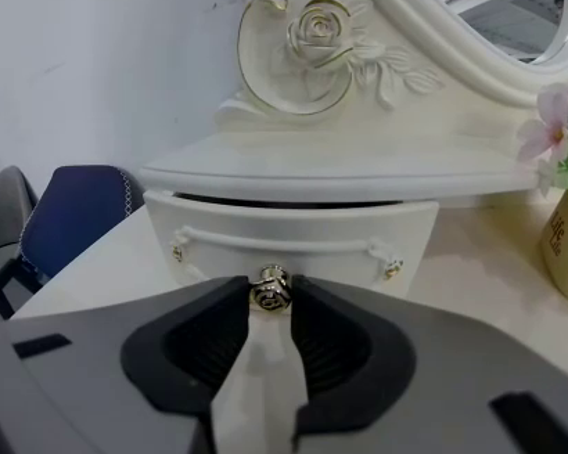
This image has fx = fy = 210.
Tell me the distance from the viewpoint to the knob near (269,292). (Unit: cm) 11 centimeters
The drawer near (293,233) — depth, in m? 0.11 meters
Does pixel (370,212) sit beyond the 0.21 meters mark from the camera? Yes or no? no
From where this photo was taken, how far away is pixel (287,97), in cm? 18 centimeters
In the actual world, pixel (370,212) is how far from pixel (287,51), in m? 0.17 meters
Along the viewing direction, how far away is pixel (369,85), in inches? 7 inches
